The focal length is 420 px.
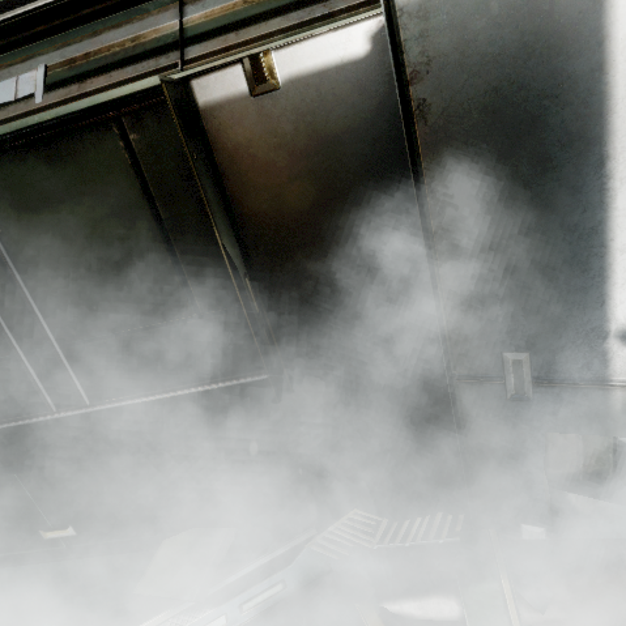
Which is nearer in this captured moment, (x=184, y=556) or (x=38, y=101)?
(x=38, y=101)

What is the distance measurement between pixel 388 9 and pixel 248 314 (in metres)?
1.45

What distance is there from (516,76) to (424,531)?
243 cm

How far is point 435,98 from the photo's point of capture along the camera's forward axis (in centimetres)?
145

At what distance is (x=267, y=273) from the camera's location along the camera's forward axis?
226cm

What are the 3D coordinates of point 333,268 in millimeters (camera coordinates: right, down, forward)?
(110, -242, 2190)

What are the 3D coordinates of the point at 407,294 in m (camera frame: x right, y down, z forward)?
(0.49, -0.10, 2.20)

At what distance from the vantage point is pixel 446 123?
1.48m

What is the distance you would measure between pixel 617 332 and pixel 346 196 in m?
1.25

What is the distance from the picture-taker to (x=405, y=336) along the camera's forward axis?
232 cm

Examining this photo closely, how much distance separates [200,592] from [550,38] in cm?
295

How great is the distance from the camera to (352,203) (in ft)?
6.59

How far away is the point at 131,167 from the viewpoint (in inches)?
70.9

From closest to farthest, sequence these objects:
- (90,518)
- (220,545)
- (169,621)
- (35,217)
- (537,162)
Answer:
1. (537,162)
2. (35,217)
3. (169,621)
4. (220,545)
5. (90,518)

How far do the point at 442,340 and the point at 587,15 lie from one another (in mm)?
1281

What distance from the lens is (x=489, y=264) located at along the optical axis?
66.2 inches

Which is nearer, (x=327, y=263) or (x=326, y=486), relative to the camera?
(x=327, y=263)

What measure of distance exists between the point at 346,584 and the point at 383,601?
20 cm

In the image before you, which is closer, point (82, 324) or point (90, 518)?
point (82, 324)

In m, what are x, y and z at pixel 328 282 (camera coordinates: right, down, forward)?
(0.08, -0.17, 2.23)

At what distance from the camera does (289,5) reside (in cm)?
183

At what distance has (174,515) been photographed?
2819 millimetres

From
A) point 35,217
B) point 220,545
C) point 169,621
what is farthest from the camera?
point 220,545
